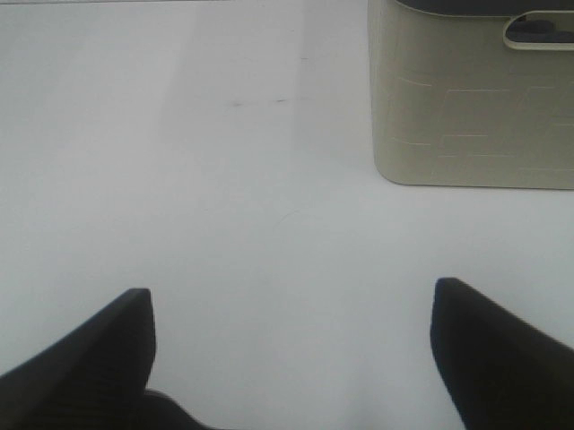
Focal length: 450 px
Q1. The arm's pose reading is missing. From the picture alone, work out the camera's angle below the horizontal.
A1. 54 deg

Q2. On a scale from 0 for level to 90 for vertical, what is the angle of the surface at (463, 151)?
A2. 87 deg

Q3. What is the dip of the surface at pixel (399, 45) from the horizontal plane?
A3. 84 deg

